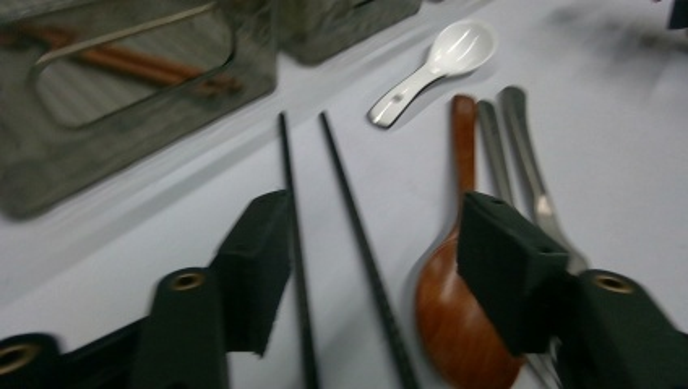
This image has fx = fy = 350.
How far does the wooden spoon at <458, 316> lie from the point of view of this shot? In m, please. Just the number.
0.130
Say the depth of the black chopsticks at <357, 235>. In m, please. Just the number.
0.163
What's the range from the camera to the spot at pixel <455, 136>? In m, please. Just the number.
0.208
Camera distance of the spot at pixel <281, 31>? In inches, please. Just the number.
9.4
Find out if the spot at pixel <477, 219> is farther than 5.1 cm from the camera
yes
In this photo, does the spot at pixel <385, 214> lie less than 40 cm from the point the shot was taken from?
yes
